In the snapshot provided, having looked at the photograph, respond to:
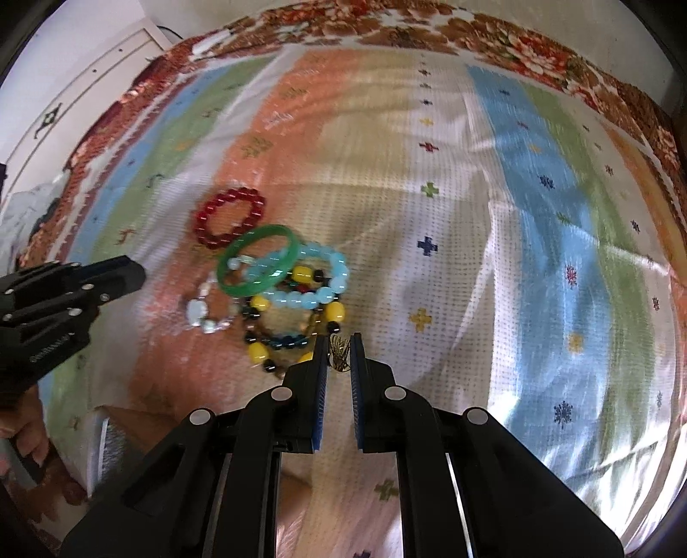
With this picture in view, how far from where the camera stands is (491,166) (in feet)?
0.718

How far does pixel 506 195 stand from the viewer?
7.89 inches

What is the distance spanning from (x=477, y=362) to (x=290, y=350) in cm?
12.8

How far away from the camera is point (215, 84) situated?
0.379 m

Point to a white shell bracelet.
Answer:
(203, 318)

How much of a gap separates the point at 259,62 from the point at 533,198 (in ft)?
1.852

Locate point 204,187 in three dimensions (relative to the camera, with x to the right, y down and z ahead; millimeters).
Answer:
(-154, -104, 252)

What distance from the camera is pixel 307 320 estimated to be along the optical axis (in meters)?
0.184

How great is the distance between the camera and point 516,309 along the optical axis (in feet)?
0.534

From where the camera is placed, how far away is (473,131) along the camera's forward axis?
0.246m

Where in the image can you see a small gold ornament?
(339, 355)

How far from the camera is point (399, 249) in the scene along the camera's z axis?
194 millimetres

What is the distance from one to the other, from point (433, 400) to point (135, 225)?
1.148 ft

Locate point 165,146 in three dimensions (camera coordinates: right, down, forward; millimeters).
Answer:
(-277, -211, 304)

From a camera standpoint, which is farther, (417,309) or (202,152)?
(202,152)

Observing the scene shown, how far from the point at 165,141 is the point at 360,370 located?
0.448 meters

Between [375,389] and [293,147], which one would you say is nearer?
[375,389]

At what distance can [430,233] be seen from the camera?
7.74 inches

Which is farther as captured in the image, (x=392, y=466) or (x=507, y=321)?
(x=507, y=321)
